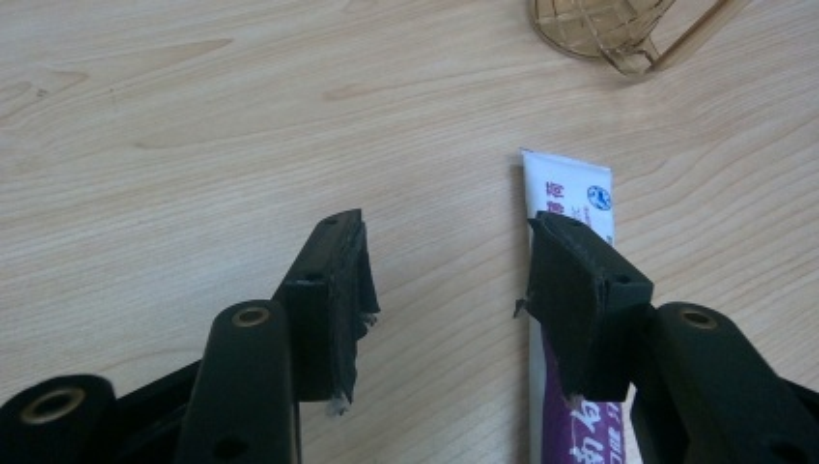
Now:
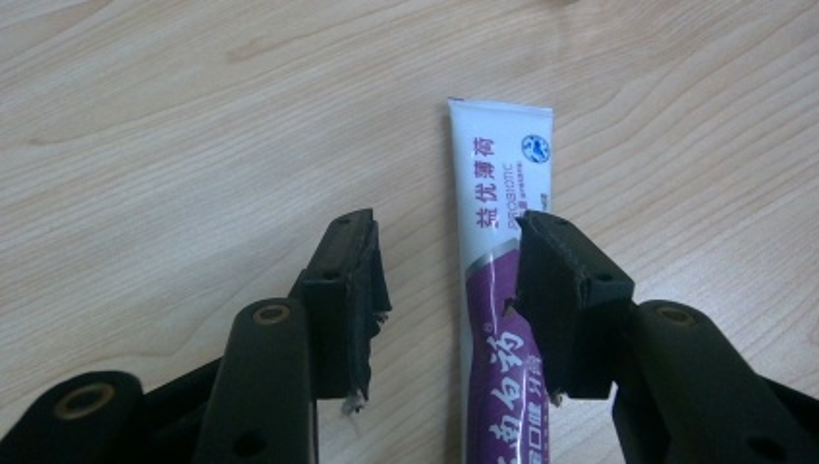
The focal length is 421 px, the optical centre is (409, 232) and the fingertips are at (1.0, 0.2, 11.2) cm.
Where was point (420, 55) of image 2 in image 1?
[492, 113]
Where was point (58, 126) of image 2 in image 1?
[164, 135]
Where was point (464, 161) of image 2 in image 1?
[537, 200]
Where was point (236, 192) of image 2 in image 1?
[320, 208]
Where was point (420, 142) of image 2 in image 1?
[492, 184]
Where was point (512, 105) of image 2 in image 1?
[577, 161]
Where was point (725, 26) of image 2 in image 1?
[754, 120]
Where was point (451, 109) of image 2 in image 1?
[523, 157]
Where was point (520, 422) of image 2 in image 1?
[602, 446]
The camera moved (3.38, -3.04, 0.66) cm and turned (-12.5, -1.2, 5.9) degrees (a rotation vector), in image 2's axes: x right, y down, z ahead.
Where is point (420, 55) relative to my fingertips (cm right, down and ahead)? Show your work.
Match in image 1: (492, 113)
Lens distortion: small
With the camera's turn undone = (492, 113) rotated by (12.5, 1.2, -5.9) degrees = (491, -5)
Disparity in x = 491 - 420 = 71 px
Pixels from centre = 491 - 409 = 82 px
Depth = (focal length · move right - pixels from centre · move ahead) / disparity = (421 · 3.38 - 82 · 0.66) / 71 = (1422.98 - 54.12) / 71 = 1368.86 / 71 = 19.3 cm
Right of the camera = (x - centre x) · depth / focal length = (420 - 409) · 19.3 / 421 = 0.5 cm
Down from the camera = (y - centre y) · depth / focal length = (55 - 232) · 19.3 / 421 = -8.1 cm
From the fingertips = (right, down, depth) - fingertips = (0.5, -8.1, 19.3) - (1.0, 0.2, 11.2) = (-0.5, -8.3, 8.1) cm
Would closing now pinch that exact spot? no
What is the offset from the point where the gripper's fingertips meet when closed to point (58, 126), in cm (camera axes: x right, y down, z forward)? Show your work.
Match in image 1: (164, 135)
Lens distortion: small
With the camera's turn undone = (164, 135) rotated by (12.5, 1.2, -5.9) degrees = (145, 61)
Disparity in x = 145 - 58 = 87 px
Pixels from centre = 145 - 409 = -264 px
Depth = (focal length · move right - pixels from centre · move ahead) / disparity = (421 · 3.38 - (-264) · 0.66) / 87 = (1422.98 - (-174.24)) / 87 = 1597.22 / 87 = 18.4 cm
Right of the camera ≈ -15.5 cm
Down from the camera ≈ -4.7 cm
From the fingertips = (right, down, depth) - fingertips = (-15.5, -4.7, 18.4) - (1.0, 0.2, 11.2) = (-16.5, -4.9, 7.2) cm
Would closing now pinch that exact spot? no
